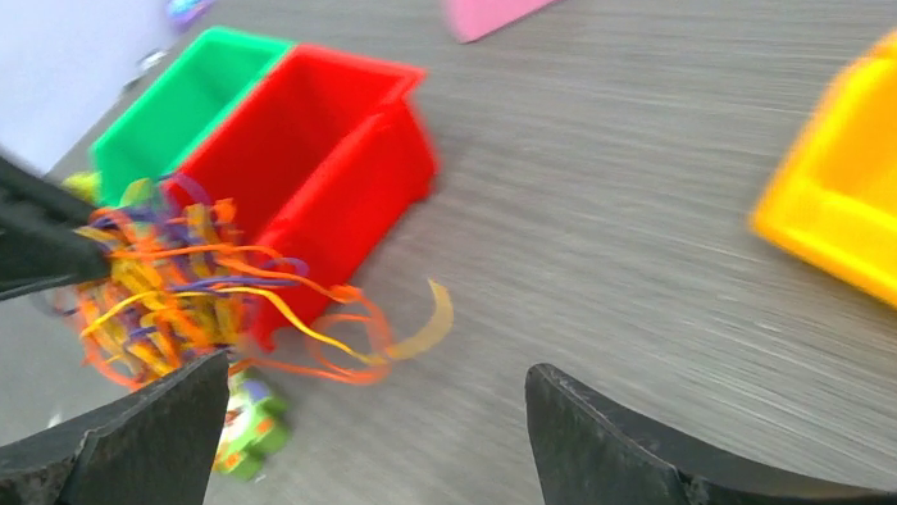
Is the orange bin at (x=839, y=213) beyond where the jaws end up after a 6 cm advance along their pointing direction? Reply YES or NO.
YES

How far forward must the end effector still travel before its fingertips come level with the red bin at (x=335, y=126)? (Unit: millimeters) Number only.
297

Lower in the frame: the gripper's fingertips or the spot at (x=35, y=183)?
the gripper's fingertips

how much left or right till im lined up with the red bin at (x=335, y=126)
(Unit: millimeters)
left by 36

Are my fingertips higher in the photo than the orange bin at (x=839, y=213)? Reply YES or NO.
NO

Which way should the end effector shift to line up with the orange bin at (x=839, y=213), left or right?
right

